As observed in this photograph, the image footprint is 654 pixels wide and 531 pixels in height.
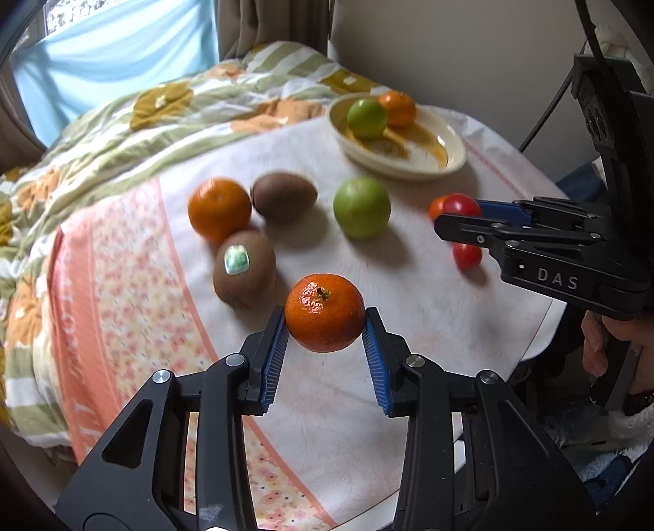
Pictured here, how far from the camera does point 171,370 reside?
0.499 feet

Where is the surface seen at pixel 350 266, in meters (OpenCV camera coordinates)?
(0.021, 0.014, 0.216)

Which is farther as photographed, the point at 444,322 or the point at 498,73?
the point at 498,73

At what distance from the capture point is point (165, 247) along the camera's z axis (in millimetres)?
206

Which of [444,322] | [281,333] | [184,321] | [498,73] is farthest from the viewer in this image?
[498,73]

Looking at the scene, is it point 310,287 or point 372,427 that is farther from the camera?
point 372,427

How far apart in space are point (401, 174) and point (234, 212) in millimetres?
175

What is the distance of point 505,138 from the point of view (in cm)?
65.2

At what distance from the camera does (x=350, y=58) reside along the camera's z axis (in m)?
1.038

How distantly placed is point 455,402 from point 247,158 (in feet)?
0.992

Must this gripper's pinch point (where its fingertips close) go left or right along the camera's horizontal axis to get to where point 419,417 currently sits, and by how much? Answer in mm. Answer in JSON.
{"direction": "right", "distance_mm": 25}

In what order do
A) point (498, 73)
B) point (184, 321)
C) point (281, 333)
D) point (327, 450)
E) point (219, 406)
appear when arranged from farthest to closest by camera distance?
point (498, 73) > point (184, 321) > point (327, 450) > point (281, 333) > point (219, 406)

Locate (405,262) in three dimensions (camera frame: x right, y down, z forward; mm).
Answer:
(73, 11, 223)

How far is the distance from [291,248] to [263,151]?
0.146 m

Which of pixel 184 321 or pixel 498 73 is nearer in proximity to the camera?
pixel 184 321

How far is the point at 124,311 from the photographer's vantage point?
0.168 metres

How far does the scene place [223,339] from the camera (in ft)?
0.564

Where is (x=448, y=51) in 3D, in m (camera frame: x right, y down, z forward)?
(0.458, -0.740, 0.630)

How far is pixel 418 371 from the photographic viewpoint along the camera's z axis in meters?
0.071

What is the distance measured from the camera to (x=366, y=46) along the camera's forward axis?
91.1 centimetres

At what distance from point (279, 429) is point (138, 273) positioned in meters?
0.184

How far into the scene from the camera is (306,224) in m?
0.235

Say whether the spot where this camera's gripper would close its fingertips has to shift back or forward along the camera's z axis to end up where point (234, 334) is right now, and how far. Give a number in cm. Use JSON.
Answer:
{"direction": "forward", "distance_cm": 4.5}

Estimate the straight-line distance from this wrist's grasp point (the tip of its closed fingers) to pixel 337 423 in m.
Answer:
0.091

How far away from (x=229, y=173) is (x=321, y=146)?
0.388 ft

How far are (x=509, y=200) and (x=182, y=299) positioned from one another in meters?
0.426

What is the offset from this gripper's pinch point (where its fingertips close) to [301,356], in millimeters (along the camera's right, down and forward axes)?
(-18, 43, 42)
